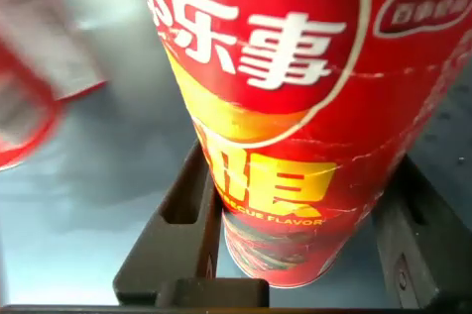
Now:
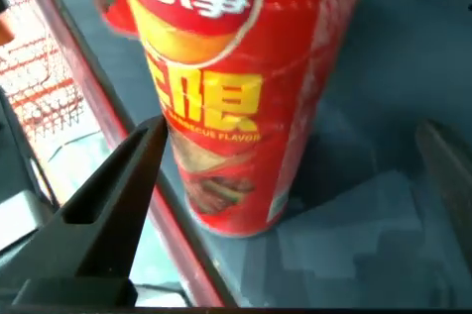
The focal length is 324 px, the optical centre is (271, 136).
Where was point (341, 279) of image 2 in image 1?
out of view
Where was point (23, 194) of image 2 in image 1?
out of view
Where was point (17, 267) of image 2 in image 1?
on the gripper
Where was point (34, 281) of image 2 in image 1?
on the gripper
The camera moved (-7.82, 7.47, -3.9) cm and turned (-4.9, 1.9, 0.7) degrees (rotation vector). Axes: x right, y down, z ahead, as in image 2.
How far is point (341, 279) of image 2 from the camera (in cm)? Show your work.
Same point in image 1: out of view, so can't triangulate
Depth ~ 19.6 cm
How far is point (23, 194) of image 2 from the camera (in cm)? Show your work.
Same point in image 1: out of view, so can't triangulate
Depth ~ 34.6 cm
